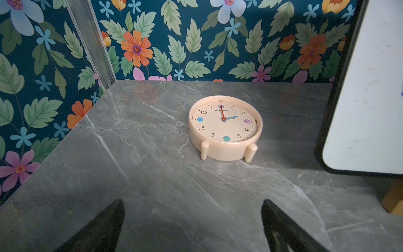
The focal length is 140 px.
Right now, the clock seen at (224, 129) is 148 millimetres from the gripper tips.
